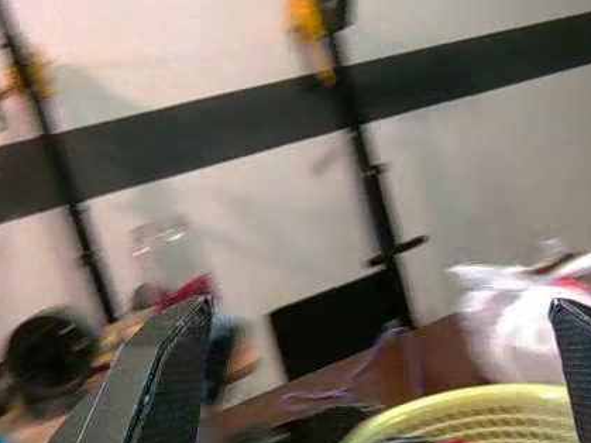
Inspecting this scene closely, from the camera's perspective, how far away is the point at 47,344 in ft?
3.18

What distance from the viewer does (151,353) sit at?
0.09 metres

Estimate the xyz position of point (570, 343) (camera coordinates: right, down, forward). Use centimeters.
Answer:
(5.1, 2.3, 10.2)

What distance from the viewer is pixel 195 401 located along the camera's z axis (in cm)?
10.0

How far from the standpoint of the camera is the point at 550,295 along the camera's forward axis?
590 mm

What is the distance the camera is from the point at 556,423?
0.43 meters

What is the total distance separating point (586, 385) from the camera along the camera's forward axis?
0.10m

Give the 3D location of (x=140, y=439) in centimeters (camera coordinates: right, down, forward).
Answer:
(-2.0, 2.9, 7.5)

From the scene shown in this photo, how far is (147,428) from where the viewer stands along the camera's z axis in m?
0.08

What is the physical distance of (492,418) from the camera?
461mm

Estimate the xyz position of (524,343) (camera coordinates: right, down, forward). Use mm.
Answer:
(230, 123, 554)

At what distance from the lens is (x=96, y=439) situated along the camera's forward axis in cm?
7.3
